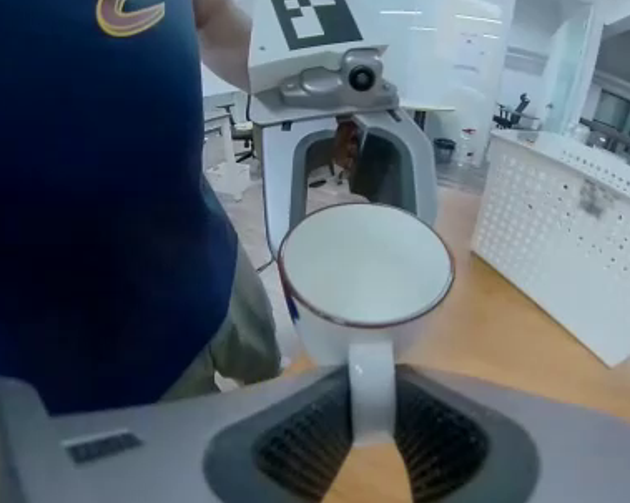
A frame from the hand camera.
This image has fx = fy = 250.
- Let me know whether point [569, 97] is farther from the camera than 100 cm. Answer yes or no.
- Yes
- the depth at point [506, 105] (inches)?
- 135.5 in
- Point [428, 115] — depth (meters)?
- 2.694 m
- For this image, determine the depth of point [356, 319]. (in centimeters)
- 9.9 cm
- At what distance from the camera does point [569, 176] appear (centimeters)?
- 18.1 cm
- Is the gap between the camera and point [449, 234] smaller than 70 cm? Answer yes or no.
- Yes
